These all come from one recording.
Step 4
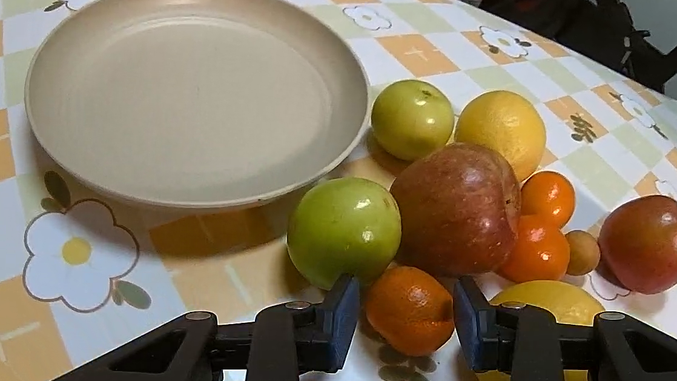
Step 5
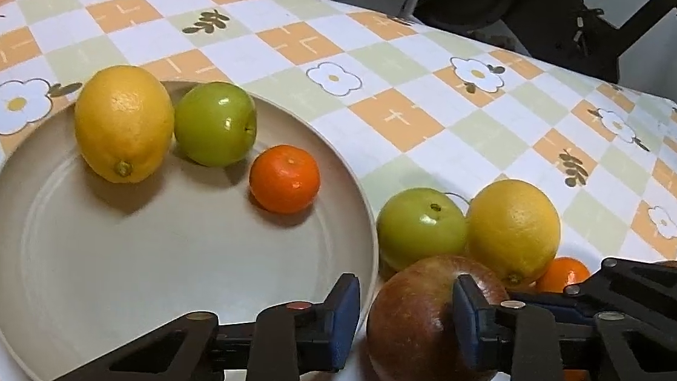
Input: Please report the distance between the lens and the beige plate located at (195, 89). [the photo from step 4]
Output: 23.8 cm
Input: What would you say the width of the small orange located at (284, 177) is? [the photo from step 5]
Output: 3.8 cm
